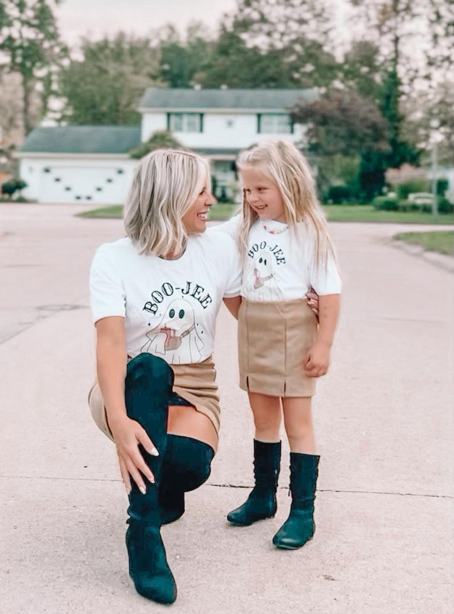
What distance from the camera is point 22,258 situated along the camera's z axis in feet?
57.5

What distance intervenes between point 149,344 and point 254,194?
67 cm

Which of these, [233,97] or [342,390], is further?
[233,97]

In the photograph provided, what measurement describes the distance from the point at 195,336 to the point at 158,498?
1.99 feet

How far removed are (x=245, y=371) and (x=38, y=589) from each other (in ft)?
3.51

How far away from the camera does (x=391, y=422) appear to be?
5.54 meters

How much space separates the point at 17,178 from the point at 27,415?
5806 centimetres

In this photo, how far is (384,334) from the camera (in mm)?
9008

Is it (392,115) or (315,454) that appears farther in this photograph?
(392,115)

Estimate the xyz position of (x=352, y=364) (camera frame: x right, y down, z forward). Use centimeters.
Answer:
(97, 44, 743)

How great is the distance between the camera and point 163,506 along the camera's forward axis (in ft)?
12.1

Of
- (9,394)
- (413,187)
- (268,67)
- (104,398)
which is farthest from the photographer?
(268,67)

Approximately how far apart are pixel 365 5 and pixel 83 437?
5953 centimetres

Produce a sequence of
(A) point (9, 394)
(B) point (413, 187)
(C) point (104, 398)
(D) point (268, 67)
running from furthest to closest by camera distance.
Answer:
(D) point (268, 67), (B) point (413, 187), (A) point (9, 394), (C) point (104, 398)

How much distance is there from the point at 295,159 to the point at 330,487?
1.57 m

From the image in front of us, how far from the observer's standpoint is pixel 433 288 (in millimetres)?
13789

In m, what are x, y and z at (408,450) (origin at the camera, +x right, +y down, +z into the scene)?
(0.93, 0.74, 4.93)

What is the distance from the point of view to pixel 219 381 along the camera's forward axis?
21.5ft

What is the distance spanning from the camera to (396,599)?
3.08 meters

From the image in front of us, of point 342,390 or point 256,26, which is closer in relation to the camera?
point 342,390

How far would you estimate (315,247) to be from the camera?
349cm

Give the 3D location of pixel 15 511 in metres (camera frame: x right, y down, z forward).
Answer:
(-0.84, 0.81, 3.81)

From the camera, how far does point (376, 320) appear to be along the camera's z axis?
32.9 feet
